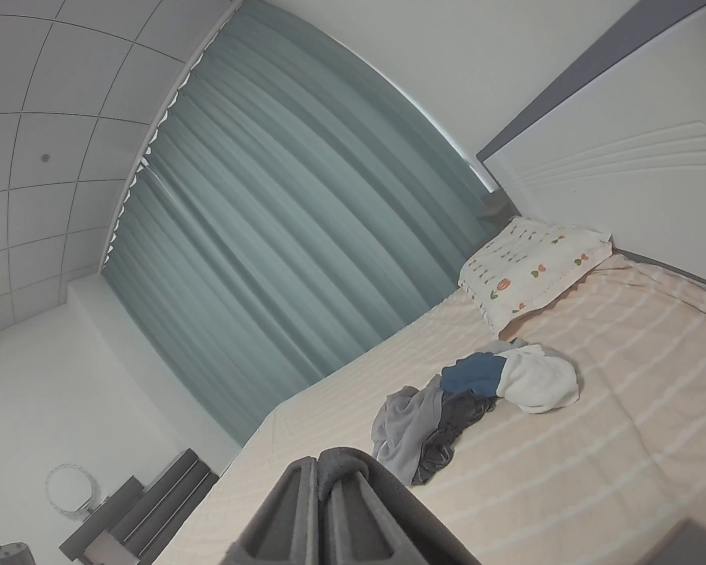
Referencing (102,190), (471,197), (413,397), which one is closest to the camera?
(413,397)

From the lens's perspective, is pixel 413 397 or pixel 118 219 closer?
pixel 413 397

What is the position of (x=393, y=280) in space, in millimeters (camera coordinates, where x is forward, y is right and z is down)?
(1720, 263, -15)

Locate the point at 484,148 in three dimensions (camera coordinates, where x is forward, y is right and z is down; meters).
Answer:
(1.027, 0.558, -0.565)

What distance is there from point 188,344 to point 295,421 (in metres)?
1.712

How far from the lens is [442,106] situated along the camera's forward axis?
3.680 feet

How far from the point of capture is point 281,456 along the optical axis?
982 millimetres

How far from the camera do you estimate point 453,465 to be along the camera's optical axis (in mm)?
453

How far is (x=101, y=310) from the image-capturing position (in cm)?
218.8

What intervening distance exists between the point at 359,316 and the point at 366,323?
0.216ft

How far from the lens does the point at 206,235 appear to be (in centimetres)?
194.5

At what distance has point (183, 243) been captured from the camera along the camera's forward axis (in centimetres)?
201.9

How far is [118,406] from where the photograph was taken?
1.968m

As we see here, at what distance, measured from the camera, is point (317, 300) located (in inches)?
73.60

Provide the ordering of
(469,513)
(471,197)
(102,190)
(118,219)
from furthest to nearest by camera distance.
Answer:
(118,219) → (102,190) → (471,197) → (469,513)

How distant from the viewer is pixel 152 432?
2095 mm

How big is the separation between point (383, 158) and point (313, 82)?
0.692 metres

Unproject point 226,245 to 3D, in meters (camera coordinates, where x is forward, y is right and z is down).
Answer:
(1.927, -0.973, -0.309)

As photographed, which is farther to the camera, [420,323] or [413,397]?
[420,323]

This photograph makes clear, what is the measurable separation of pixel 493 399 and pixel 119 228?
3.367 meters

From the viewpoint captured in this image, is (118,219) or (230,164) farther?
(118,219)

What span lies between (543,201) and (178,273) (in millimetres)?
2594

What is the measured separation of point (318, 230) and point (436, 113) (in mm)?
986
